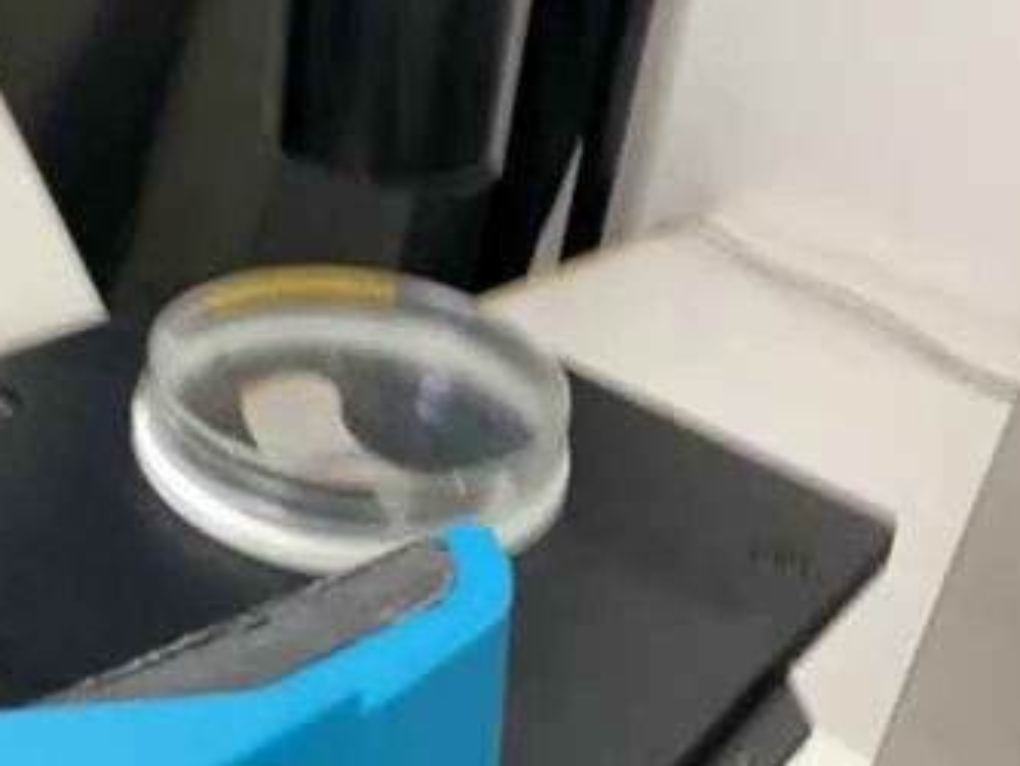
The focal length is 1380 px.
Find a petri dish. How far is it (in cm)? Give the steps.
Location: (356, 412)
Endpoints: (130, 421), (568, 421)
Size in the image = 568 − 130 = 438 px
Real size ≈ 9.3 cm
Depth = focal length × real size ÷ size in the image = 1380 × 9.3 ÷ 438 = 29.3 cm
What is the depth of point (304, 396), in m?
0.32
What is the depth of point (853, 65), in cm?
86.8
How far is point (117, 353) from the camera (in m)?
0.33
